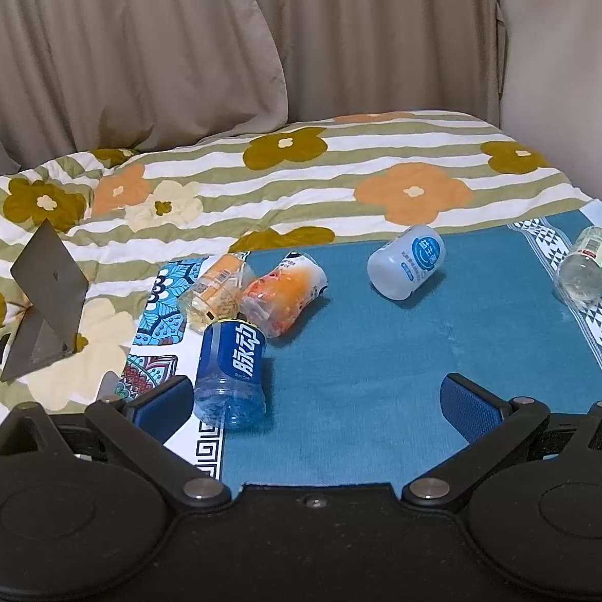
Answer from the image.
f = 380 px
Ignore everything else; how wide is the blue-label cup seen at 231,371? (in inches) 2.2
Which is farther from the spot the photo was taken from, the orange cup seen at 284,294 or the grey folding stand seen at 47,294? grey folding stand
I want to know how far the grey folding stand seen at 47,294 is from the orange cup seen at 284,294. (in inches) 21.9
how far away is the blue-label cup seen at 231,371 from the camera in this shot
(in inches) 12.1
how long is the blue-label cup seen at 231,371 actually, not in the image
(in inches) 4.0
